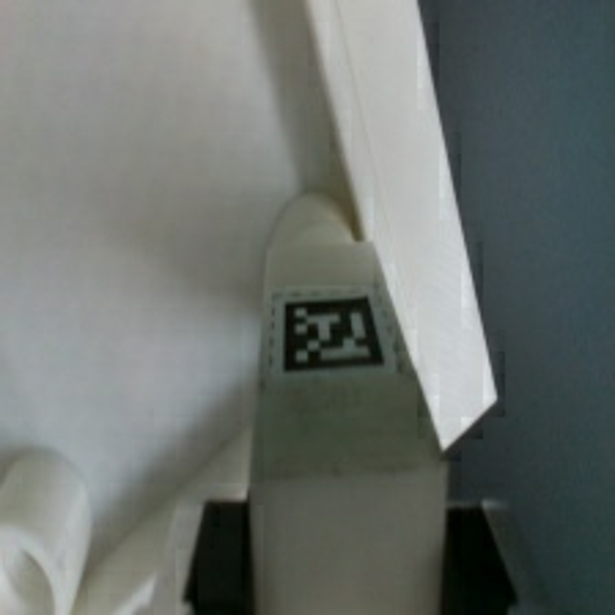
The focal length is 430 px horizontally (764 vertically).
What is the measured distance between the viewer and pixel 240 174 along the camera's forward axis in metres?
0.15

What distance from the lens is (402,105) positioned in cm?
12.4

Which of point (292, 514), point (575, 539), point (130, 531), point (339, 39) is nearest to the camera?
point (292, 514)

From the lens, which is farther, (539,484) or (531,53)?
(539,484)

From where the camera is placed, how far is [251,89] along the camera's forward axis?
0.479 ft

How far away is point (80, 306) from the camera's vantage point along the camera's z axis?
15.4 centimetres

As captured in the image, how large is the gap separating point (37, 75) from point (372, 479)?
13.4 centimetres

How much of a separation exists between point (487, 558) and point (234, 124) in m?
0.11

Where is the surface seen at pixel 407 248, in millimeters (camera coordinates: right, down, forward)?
(29, -9, 132)

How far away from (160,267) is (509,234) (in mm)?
130

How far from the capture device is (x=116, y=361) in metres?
0.16

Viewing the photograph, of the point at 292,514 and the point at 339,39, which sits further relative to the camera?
the point at 339,39

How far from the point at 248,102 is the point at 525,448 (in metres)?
0.14

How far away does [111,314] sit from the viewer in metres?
0.16

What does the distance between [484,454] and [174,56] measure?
0.15m

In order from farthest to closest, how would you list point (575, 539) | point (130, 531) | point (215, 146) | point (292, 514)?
point (575, 539) → point (130, 531) → point (215, 146) → point (292, 514)

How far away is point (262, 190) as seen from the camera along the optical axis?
153mm

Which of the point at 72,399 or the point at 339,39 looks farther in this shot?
the point at 72,399

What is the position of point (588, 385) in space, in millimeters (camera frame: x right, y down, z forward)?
(117, 20, 184)

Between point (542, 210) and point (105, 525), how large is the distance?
7.19 inches

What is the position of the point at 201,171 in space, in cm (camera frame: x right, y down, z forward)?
(-3.8, -2.5, 14.9)

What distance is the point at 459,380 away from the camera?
143mm

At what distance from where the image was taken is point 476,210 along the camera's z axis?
0.16 m
